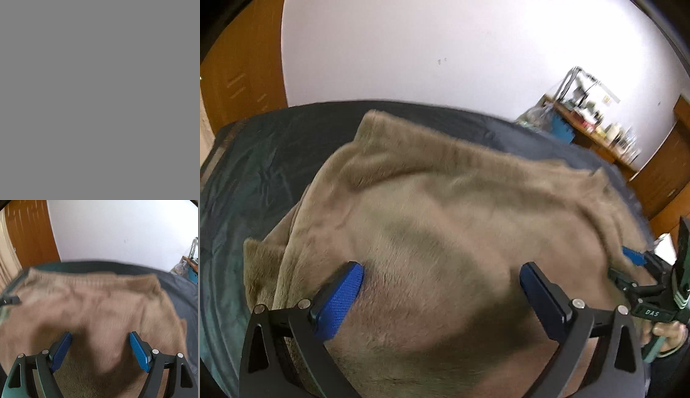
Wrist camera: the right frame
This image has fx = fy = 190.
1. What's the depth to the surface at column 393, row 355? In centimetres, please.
7.4 cm
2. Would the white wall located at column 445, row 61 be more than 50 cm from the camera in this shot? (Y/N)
Y
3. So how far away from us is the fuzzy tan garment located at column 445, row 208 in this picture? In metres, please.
0.137 m
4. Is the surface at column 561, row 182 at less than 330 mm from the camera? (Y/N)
Y
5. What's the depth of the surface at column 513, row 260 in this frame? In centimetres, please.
12.1 cm
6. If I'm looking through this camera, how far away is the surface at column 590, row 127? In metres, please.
1.055 m
